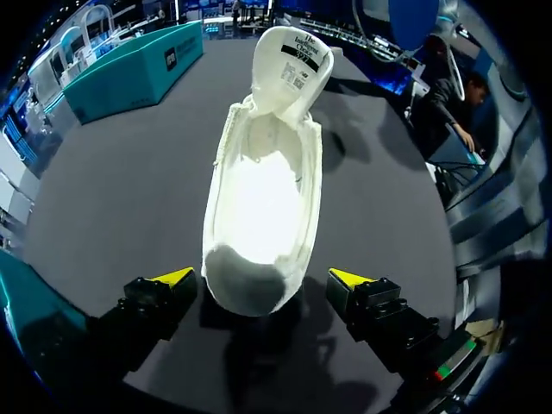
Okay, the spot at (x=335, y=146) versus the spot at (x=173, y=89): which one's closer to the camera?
the spot at (x=335, y=146)

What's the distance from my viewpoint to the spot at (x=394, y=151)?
around 11.7 in

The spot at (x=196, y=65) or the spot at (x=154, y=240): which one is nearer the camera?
the spot at (x=154, y=240)

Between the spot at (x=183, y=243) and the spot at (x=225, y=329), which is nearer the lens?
the spot at (x=225, y=329)

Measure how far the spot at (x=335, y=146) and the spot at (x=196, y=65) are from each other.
around 18.6 in

